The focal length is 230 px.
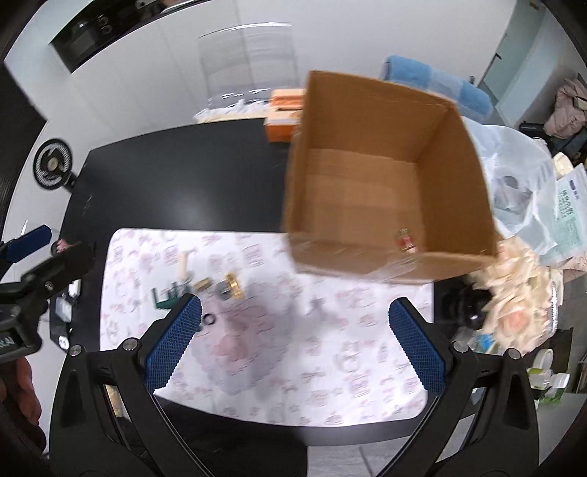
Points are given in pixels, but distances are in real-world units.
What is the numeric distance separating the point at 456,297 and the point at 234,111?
108.6 cm

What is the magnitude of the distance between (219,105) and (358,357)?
1.16m

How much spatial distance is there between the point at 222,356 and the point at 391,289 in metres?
0.35

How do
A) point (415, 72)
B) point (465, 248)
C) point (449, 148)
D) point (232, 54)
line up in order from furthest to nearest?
point (232, 54), point (415, 72), point (449, 148), point (465, 248)

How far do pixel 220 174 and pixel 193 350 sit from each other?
39.7 cm

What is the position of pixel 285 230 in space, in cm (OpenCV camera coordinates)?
(-0.9, -0.1, 21.6)

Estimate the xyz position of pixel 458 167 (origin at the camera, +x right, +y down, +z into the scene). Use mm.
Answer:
(277, -109, 296)

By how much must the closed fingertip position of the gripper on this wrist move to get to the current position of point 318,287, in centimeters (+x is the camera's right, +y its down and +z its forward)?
(4.4, 6.6, 28.1)

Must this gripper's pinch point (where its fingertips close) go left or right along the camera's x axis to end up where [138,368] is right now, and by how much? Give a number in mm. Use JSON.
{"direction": "left", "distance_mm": 56}

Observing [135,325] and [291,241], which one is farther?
[135,325]

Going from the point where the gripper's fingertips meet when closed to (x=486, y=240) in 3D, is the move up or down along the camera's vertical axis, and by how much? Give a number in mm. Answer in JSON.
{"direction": "up", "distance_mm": 25}

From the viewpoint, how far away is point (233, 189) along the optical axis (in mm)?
485

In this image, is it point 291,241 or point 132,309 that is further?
point 132,309

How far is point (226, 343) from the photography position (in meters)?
0.38

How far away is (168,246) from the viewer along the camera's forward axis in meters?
0.45

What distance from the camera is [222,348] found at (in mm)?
381

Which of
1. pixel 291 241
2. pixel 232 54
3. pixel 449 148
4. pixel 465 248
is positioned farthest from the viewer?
pixel 232 54

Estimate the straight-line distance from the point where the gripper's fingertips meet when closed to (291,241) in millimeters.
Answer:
96

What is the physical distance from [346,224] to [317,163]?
15.3cm

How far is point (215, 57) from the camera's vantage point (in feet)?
2.55

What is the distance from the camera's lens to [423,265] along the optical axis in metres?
0.23

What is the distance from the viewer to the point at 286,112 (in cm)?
46.6

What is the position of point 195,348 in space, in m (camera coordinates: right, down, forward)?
(-0.198, 0.233, 0.381)

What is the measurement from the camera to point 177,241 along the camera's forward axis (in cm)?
45.4

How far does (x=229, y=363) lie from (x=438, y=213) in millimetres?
492

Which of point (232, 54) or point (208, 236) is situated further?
point (232, 54)

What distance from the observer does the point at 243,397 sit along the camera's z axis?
1.136 feet
